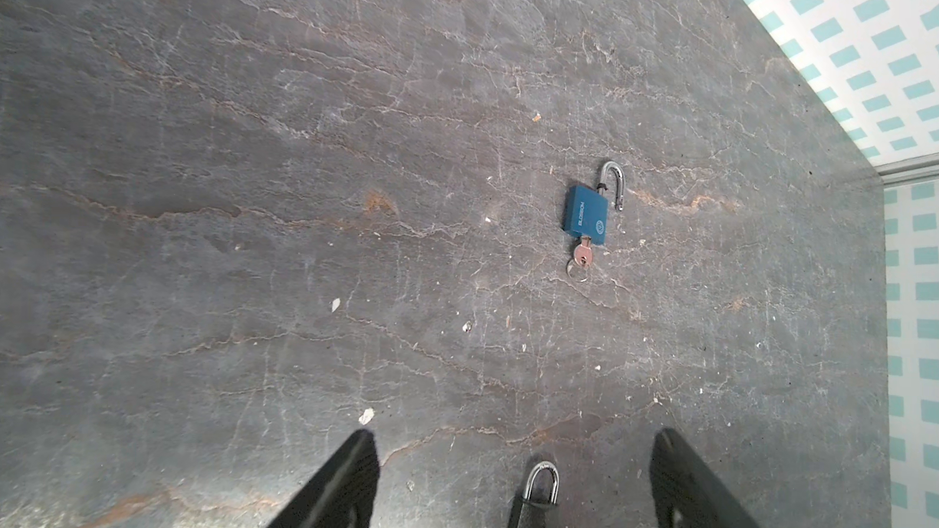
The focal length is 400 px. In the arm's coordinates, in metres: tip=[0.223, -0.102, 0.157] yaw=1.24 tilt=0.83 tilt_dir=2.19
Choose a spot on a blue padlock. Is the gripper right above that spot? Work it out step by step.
Blue padlock: pixel (585, 217)
Going straight down, the gripper lands at: (361, 371)
Offset right in the image ~ 0.156 m
Offset up in the image ~ 0.095 m
Image right, in the arm's axes = (cos(yaw), sin(yaw)) = (cos(1.24), sin(1.24)) = (0.325, 0.946)
Image up, in the arm's axes = (-sin(yaw), cos(yaw)) = (-0.946, 0.325)
Move = offset right * image right + offset up * image up = 0.156 * (0.325, 0.946) + 0.095 * (-0.946, 0.325) = (-0.039, 0.178) m
Goal = tip + move = (0.223, -0.102) + (-0.039, 0.178) = (0.184, 0.076) m
Length of the move = sqrt((-0.039)**2 + 0.178**2) = 0.182 m
Lined up (within 0.02 m)? 0.182 >= 0.02, so no
